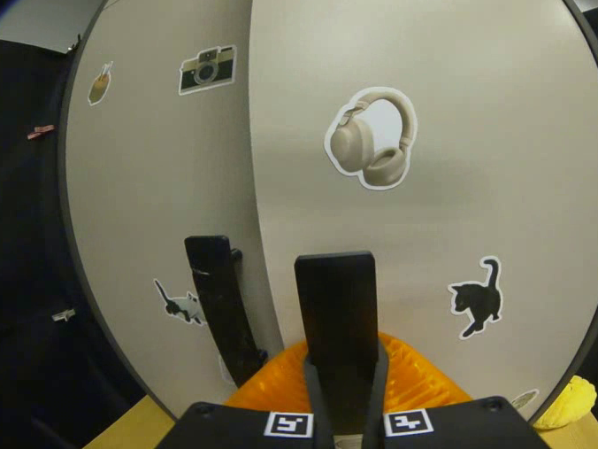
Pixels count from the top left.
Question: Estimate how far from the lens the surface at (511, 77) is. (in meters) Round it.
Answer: 0.09

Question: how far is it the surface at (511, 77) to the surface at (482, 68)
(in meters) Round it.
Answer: 0.02

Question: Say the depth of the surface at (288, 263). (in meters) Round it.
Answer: 0.13

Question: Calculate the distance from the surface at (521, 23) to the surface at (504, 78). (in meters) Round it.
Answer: 0.05

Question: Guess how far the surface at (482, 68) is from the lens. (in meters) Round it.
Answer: 0.10

